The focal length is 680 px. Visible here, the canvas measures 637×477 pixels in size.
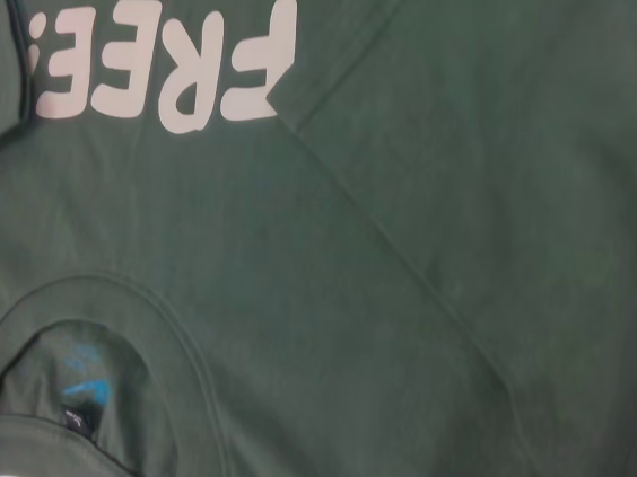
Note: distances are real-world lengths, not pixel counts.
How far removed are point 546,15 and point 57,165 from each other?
0.747 ft

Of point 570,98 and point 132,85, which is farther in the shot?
point 132,85

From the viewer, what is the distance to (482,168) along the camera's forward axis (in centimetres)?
21.4

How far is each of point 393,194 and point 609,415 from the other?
9.3 centimetres

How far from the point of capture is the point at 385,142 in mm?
234

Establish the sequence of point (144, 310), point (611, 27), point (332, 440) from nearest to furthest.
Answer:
point (611, 27), point (332, 440), point (144, 310)

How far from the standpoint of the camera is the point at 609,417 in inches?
7.37

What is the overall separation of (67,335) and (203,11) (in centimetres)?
15.4

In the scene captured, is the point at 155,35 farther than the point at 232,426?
Yes

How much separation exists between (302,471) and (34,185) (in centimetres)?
19.3

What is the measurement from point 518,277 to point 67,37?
24.7 cm

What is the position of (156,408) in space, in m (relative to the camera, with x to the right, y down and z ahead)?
(-0.065, 0.068, 0.277)

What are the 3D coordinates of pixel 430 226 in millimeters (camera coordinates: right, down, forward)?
(37, -4, 221)

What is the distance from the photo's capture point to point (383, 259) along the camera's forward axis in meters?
0.230

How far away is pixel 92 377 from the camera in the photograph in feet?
0.979

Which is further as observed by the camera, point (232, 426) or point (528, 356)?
point (232, 426)

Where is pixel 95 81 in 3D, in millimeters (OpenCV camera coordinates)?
(-103, -72, 319)

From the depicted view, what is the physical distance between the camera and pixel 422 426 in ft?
0.708

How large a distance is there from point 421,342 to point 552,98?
0.278 feet

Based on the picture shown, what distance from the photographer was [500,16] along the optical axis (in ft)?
0.708

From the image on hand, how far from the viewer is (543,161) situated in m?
0.203

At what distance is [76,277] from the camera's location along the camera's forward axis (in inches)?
12.21

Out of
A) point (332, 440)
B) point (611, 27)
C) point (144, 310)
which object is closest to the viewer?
point (611, 27)
